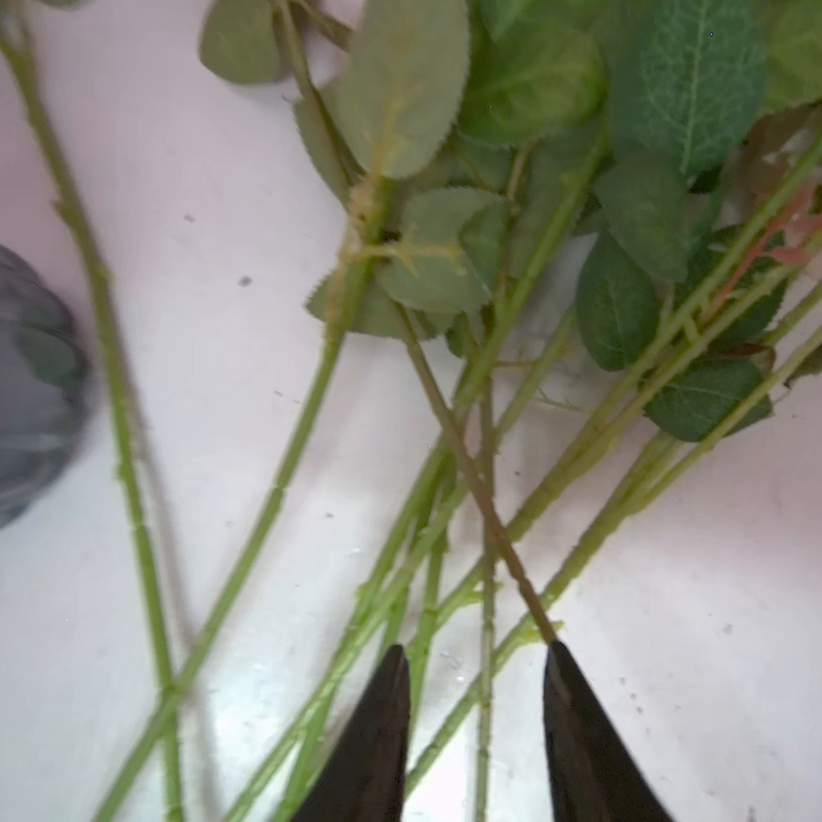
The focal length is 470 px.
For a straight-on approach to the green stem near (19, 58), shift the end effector 17.0 cm to the left and 11.8 cm up.
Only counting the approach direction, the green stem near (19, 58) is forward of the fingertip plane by 15.7 cm.
